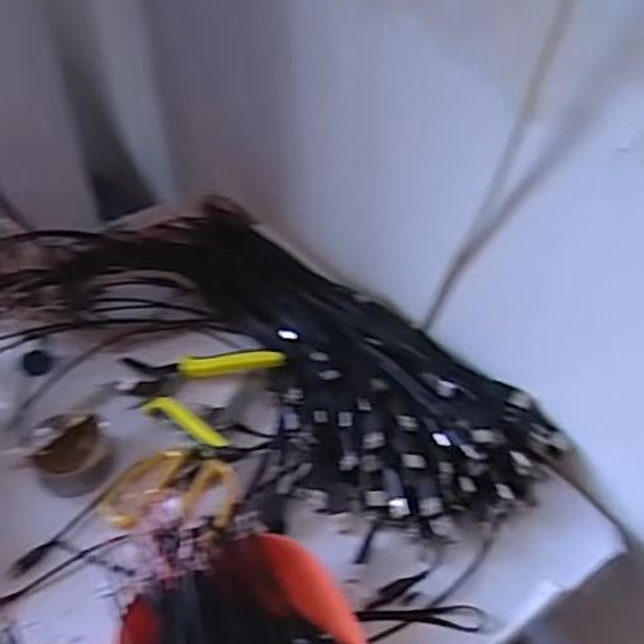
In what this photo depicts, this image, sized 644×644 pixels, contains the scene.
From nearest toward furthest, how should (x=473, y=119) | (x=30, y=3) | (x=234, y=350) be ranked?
1. (x=473, y=119)
2. (x=234, y=350)
3. (x=30, y=3)

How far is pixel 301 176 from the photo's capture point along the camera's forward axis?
0.713m

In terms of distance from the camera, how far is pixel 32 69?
2.469 feet

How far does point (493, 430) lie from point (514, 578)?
103 millimetres

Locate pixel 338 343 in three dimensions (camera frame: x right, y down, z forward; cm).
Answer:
(1.4, 1.9, 63.1)

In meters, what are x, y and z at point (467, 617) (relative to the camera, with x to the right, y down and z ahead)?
(0.095, 0.193, 0.478)

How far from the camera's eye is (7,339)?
0.631 m

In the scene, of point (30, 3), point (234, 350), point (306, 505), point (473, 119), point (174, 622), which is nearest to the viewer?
point (174, 622)

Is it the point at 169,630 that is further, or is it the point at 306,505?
the point at 306,505

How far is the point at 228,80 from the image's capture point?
76.2 cm

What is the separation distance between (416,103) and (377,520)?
29.9cm

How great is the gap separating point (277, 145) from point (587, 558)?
468 mm

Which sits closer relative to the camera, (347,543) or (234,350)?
(347,543)

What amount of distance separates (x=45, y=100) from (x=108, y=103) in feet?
1.010

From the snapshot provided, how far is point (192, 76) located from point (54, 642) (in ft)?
2.023

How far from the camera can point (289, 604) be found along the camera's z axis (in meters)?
0.457

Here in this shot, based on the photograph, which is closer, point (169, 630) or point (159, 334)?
point (169, 630)

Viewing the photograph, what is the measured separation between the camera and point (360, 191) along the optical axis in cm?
63.0

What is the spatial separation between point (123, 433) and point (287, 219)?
302mm

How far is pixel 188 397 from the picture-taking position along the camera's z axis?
2.020 feet

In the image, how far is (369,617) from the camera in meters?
0.482

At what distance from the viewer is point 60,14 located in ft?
3.219

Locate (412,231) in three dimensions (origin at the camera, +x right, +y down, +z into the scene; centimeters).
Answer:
(7.3, -7.3, 58.8)
